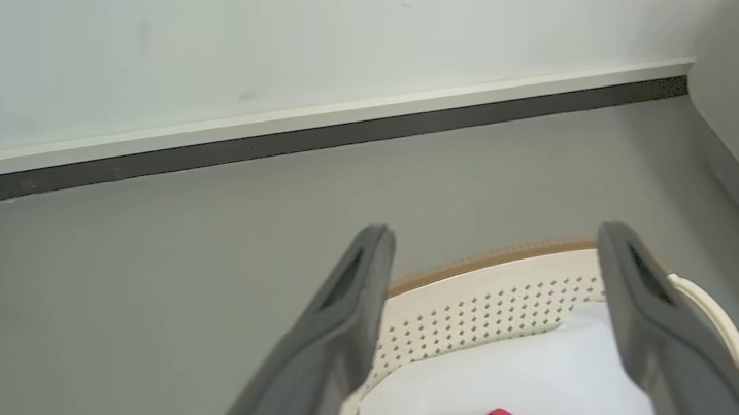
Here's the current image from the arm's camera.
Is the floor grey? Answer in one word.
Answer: Yes
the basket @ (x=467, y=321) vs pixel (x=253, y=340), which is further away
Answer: pixel (x=253, y=340)
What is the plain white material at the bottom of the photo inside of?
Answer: A cream basket with holes
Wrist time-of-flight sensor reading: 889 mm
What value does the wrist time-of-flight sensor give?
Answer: 889 mm
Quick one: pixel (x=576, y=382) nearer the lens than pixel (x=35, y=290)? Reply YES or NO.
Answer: YES.
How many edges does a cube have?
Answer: 12 edges
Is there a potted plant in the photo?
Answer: No, there is no potted plant in view.
